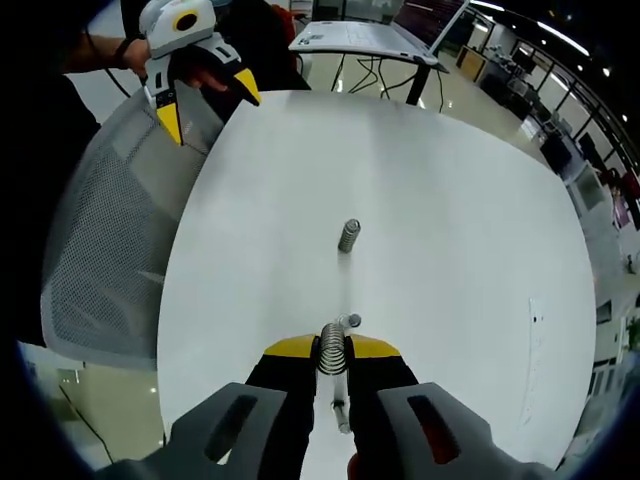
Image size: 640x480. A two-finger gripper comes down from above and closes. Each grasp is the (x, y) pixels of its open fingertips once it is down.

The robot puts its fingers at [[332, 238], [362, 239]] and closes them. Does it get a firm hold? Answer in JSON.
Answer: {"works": true}

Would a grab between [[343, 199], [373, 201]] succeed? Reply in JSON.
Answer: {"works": false, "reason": "misses"}

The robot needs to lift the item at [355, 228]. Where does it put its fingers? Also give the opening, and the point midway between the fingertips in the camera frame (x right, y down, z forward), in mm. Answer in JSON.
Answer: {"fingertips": [[331, 232], [364, 245]], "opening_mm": 37, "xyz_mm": [21, -6, 222]}

